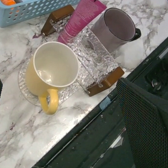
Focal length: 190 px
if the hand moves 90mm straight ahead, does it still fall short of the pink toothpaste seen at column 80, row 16 Yes
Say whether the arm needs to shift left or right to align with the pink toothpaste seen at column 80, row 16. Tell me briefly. The answer is right.
